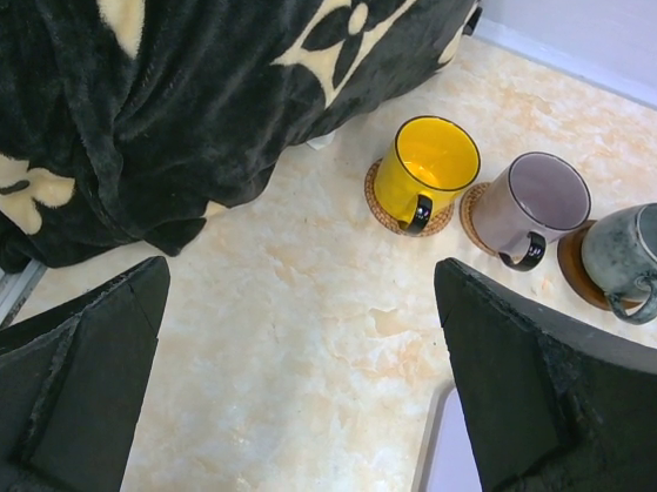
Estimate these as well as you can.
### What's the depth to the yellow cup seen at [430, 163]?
52 centimetres

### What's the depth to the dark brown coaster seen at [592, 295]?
50 centimetres

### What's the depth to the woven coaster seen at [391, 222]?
50 centimetres

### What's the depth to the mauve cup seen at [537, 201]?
51 centimetres

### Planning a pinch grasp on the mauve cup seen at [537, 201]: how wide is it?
8 centimetres

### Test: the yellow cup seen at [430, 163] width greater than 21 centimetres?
No

